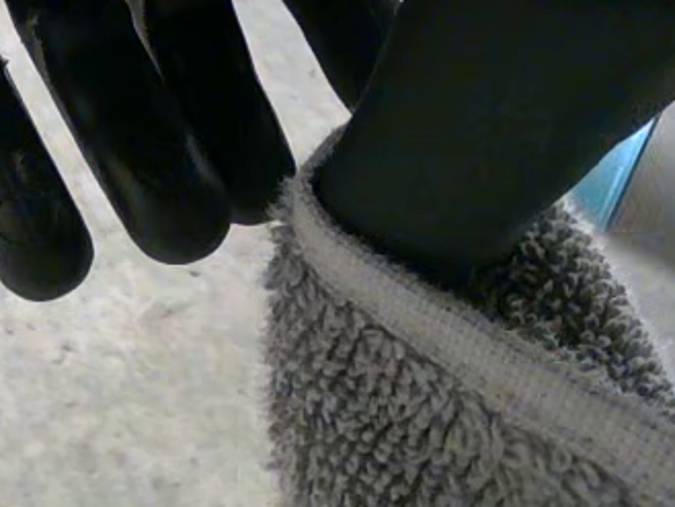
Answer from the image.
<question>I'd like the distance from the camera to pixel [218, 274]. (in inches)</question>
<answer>38.2</answer>
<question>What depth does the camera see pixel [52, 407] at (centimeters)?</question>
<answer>79.8</answer>
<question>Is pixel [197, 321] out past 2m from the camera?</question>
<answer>no</answer>
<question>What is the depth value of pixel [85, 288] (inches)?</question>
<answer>34.3</answer>
